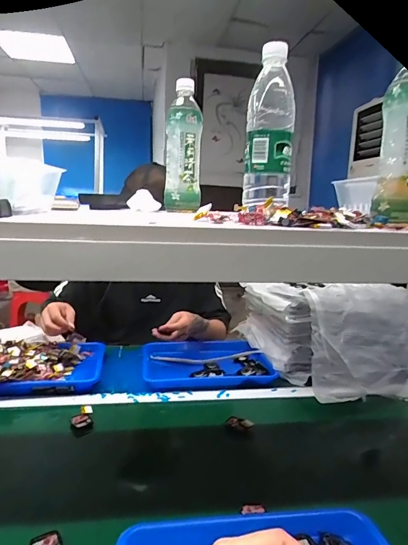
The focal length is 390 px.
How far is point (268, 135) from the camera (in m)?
0.463
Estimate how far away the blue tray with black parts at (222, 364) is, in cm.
96.4
